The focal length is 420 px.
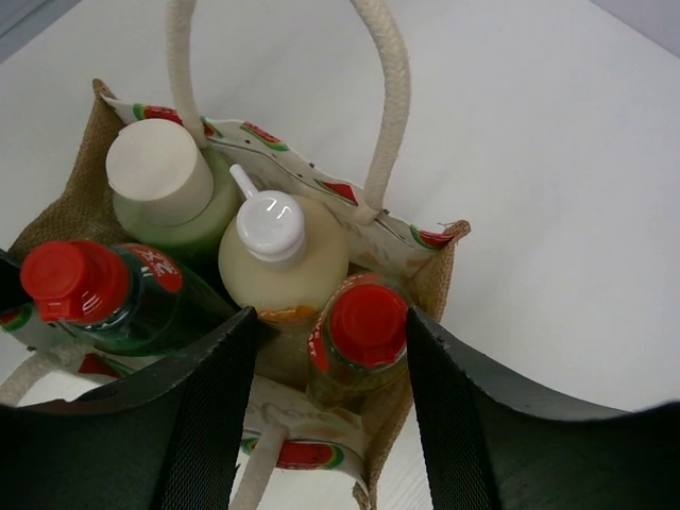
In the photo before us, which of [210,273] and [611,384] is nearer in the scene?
[210,273]

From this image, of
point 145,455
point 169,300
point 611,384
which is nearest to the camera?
point 145,455

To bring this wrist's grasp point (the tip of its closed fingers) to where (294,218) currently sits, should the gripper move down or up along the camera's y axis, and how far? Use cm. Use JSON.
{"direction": "up", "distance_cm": 3.8}

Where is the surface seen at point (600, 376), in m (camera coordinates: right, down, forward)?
(0.212, 0.096, 0.335)

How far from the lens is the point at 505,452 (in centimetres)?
6.2

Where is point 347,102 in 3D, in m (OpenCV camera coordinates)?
(0.008, -0.149, 0.396)

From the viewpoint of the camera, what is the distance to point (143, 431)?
61 mm

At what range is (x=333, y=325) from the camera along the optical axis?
6.07 inches

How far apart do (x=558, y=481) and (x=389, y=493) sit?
0.300 meters

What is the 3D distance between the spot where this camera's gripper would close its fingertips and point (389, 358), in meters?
0.027

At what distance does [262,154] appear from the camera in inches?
9.56

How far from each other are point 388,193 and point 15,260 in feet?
0.893

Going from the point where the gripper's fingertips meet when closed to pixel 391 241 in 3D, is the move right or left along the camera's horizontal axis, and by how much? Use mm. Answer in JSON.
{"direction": "right", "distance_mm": 33}

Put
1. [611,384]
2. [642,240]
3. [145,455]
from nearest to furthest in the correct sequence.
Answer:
[145,455] → [611,384] → [642,240]

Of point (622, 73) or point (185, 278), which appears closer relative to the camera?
point (185, 278)

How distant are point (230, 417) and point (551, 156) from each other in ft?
1.242

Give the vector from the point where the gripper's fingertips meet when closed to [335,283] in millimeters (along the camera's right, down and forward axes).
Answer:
(1, -6, 92)

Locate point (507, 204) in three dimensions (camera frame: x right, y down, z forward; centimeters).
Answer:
(15.0, -4.8, 37.1)

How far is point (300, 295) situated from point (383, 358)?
0.090 m

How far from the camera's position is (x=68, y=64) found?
1.331ft

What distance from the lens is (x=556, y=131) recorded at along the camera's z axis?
388mm

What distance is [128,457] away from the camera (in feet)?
0.185

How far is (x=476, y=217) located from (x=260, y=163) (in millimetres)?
205

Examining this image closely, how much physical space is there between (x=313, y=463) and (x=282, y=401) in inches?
3.72

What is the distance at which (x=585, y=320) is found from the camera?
0.346m

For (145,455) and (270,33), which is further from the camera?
(270,33)

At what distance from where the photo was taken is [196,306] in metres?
0.202
